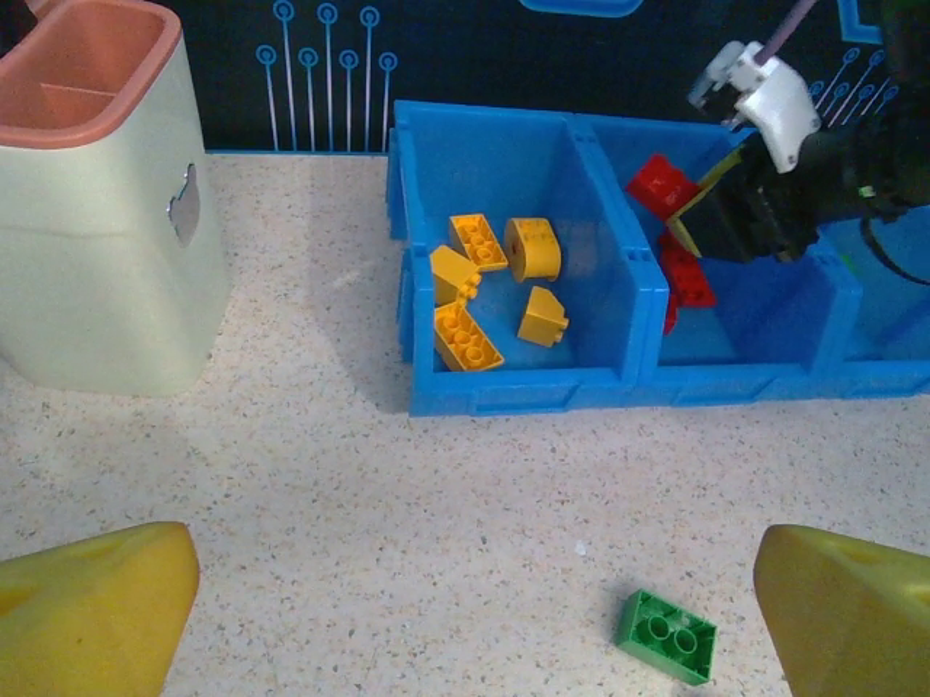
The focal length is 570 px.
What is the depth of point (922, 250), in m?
0.476
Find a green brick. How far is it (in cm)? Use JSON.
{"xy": [657, 632], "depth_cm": 32.6}
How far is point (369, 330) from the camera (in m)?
0.444
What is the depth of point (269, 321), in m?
0.434
